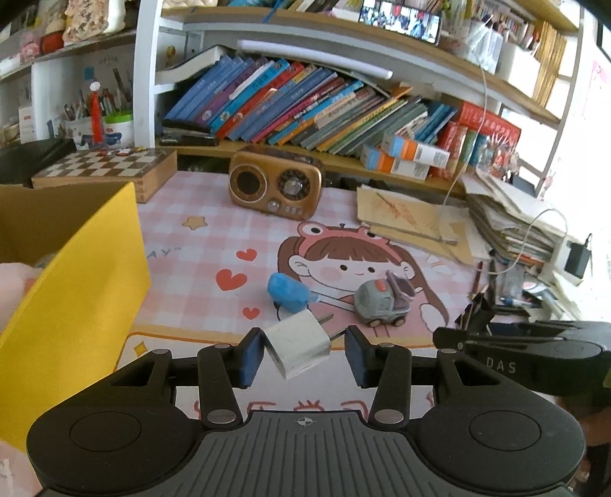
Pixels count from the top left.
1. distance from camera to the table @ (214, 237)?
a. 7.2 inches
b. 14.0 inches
b
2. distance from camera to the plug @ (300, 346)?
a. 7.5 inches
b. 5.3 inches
b
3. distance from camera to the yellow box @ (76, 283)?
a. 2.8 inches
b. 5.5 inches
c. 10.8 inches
b
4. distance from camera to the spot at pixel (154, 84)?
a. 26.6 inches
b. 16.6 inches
b
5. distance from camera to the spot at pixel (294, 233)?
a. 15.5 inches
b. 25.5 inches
a
